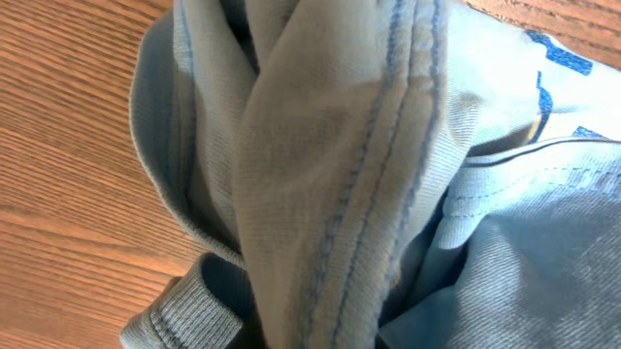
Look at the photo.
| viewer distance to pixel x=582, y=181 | 15 centimetres |
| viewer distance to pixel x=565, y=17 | 12 centimetres |
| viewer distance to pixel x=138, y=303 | 21 centimetres |
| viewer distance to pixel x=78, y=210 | 18 centimetres |
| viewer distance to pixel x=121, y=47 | 14 centimetres |
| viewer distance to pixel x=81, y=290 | 21 centimetres |
